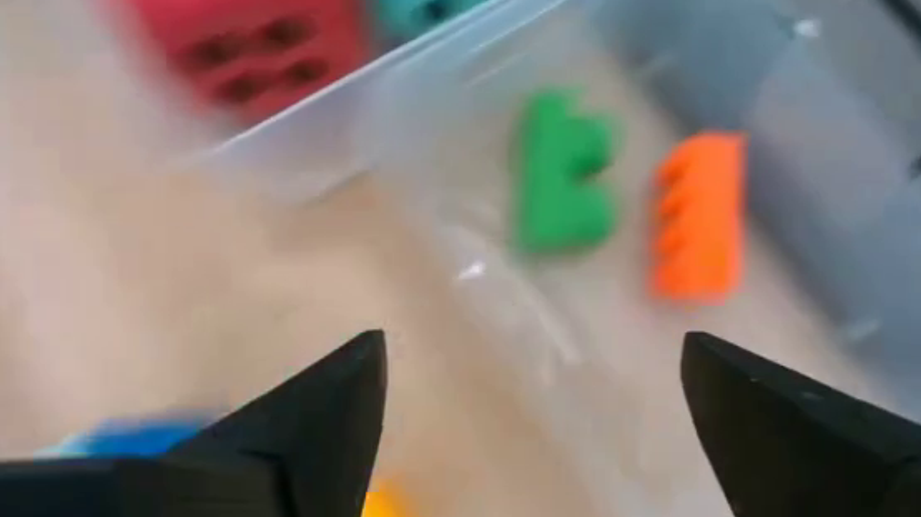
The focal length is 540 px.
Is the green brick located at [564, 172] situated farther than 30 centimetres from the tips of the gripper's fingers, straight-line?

no

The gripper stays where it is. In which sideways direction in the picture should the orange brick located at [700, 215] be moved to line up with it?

left

